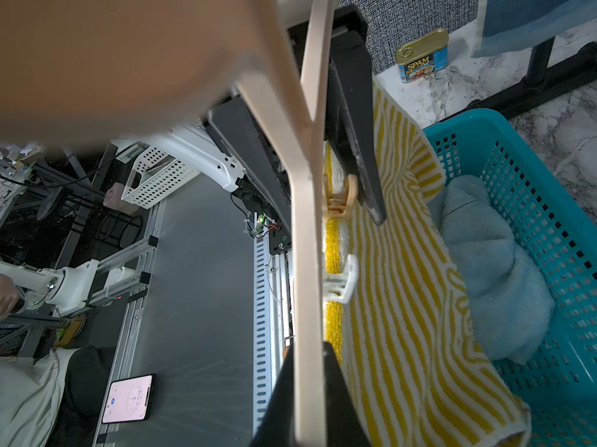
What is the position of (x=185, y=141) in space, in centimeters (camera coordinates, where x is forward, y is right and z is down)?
(40.1, -17.8, -12.2)

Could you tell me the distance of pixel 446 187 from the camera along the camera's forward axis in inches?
14.63

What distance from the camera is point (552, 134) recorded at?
1.172ft

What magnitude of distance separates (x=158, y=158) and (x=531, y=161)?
3.402ft

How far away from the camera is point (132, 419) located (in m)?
0.557

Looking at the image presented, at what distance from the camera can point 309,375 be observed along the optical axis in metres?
0.065

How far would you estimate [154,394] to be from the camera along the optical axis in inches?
22.30

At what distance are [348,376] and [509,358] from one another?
28.9cm

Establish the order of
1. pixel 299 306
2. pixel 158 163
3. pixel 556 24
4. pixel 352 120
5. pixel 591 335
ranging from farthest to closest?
pixel 158 163 > pixel 591 335 > pixel 556 24 > pixel 352 120 > pixel 299 306

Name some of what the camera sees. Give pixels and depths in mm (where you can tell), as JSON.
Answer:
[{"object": "aqua towel", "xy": [493, 270], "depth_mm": 297}, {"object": "beige clothespin", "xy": [338, 196]}]

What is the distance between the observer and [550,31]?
0.224 meters

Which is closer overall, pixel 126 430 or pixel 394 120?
pixel 394 120

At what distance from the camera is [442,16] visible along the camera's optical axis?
55.7cm

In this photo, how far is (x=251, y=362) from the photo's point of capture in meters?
0.475

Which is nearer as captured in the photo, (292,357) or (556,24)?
(292,357)

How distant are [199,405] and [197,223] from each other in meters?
0.416

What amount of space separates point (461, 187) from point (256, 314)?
1.383 ft

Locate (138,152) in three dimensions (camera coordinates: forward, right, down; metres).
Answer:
(1.193, -0.737, -0.308)
